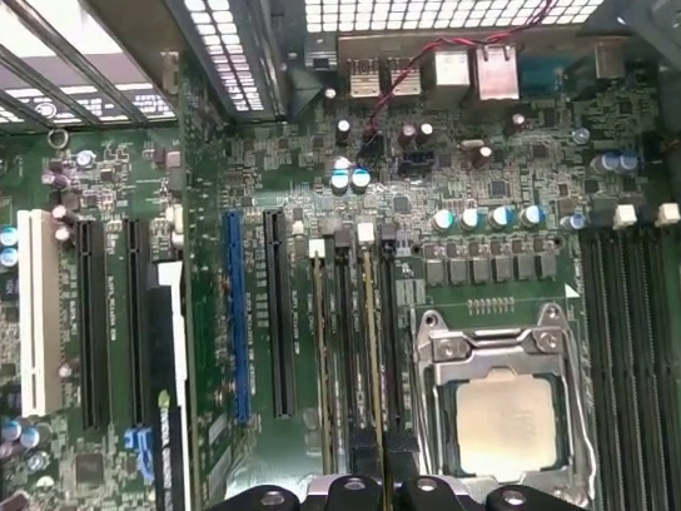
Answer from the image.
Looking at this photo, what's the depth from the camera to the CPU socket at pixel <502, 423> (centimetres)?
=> 21.3
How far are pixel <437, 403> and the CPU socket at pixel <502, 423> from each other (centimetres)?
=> 2.9
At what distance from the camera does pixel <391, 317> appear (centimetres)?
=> 22.1
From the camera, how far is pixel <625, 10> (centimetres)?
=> 18.5
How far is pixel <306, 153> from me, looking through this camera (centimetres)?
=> 22.8
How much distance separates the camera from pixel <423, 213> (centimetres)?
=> 22.7
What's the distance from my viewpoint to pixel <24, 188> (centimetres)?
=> 22.4
